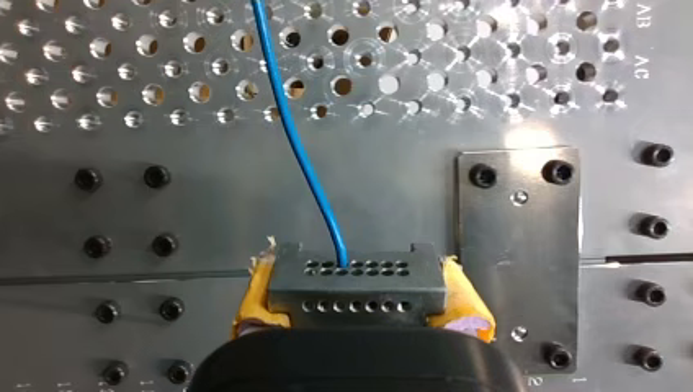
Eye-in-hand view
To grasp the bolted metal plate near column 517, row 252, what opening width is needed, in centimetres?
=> Somewhere near 5.0cm.
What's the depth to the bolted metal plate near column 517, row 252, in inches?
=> Maybe 8.4in.
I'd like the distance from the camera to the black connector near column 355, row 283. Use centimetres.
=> Somewhere near 11.5cm.
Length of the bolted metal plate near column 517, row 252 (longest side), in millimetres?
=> It's about 93mm long.
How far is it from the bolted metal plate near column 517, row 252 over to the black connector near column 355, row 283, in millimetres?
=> I get 121mm.
